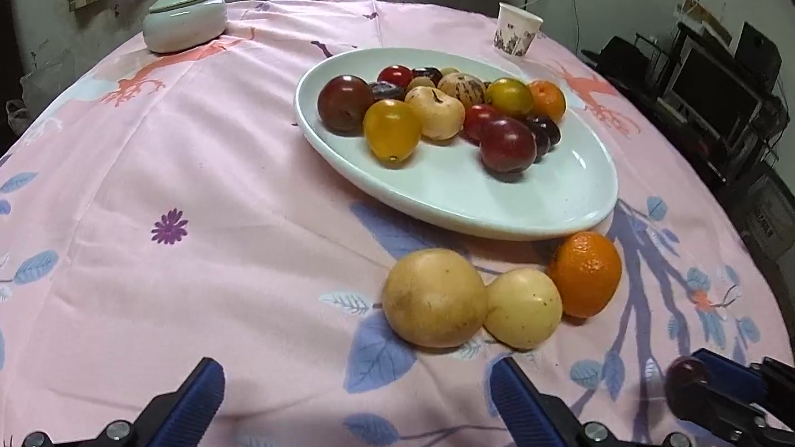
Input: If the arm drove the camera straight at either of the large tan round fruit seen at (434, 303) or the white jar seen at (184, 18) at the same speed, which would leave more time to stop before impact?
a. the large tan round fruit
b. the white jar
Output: b. the white jar
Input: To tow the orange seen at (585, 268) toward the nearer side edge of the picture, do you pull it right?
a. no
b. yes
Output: b. yes
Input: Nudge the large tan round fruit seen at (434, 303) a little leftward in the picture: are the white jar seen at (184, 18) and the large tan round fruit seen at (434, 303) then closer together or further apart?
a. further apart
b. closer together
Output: b. closer together
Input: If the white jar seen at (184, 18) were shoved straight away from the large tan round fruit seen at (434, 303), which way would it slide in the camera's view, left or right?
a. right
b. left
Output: b. left
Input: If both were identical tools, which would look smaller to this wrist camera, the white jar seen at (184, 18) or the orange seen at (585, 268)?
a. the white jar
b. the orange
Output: a. the white jar
